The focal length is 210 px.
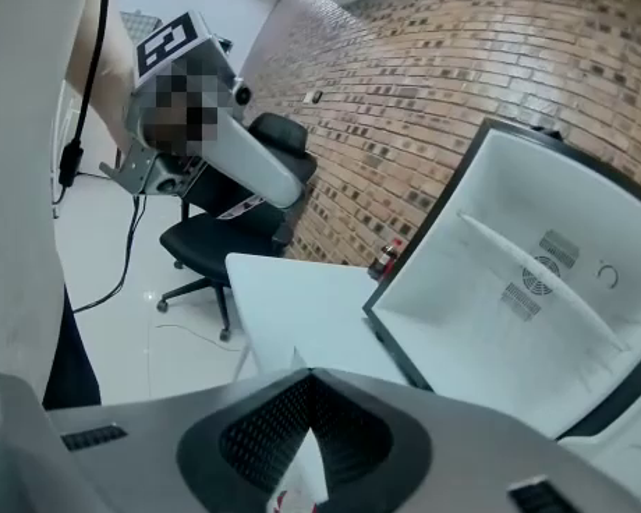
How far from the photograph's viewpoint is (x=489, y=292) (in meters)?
0.413

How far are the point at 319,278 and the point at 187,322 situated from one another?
0.897m

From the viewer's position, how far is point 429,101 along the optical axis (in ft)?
2.256

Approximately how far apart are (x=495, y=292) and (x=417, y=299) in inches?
7.49

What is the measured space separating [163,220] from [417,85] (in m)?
2.062

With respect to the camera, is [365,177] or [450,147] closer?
[450,147]

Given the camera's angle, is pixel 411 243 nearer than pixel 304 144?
Yes

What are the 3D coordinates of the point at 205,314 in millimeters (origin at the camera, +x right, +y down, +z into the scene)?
(-663, 334, 1085)

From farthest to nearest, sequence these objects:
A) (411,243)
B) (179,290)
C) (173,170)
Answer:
(179,290) > (411,243) > (173,170)

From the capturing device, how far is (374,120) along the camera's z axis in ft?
3.013

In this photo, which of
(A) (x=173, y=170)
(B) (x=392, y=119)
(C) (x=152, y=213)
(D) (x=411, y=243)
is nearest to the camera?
(A) (x=173, y=170)

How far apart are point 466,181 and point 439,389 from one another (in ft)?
1.202

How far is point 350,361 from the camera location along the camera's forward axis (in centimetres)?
34.6

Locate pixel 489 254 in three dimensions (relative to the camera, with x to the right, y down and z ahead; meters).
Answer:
(0.407, -0.007, 0.425)

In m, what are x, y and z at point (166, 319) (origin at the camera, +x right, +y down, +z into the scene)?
(-0.818, 0.336, 0.929)

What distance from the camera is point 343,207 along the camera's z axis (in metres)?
1.040

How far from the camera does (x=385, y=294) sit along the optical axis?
0.419 m

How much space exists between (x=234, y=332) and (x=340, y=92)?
5.246 ft

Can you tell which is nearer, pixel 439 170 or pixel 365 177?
pixel 439 170

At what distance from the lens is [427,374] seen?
12.71 inches

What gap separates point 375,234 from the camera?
87.4cm

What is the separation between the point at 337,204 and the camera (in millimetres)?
1078

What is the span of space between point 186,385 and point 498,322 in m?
1.139
